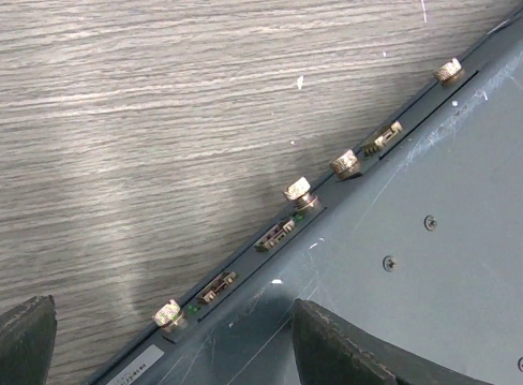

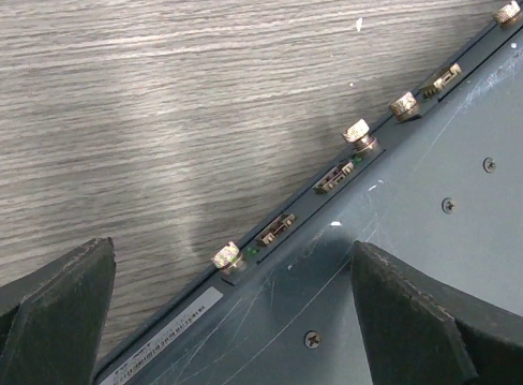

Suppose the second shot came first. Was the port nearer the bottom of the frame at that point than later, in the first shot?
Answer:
No
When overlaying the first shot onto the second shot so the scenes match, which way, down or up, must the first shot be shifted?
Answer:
Up
